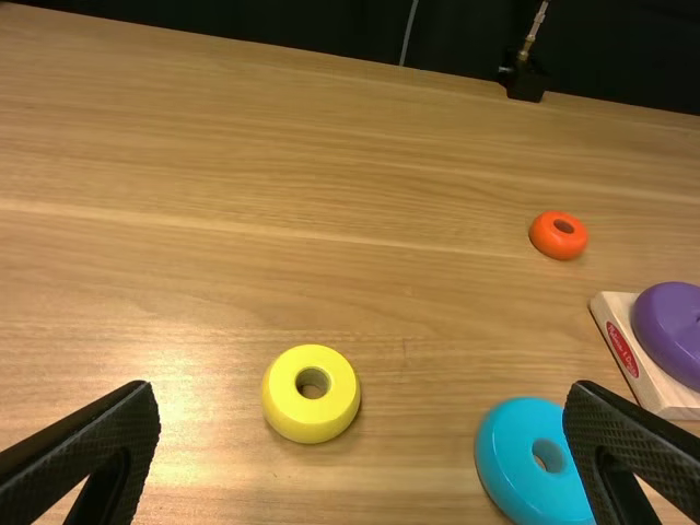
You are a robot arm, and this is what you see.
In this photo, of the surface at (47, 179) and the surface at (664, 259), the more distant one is the surface at (664, 259).
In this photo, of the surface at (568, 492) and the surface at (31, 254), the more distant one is the surface at (31, 254).
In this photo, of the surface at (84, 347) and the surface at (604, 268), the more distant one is the surface at (604, 268).
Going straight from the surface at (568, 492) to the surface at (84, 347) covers 24.3 centimeters.
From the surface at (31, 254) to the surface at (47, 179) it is 7.6 centimeters.
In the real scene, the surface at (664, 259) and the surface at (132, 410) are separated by 41.7 centimeters, point to point.
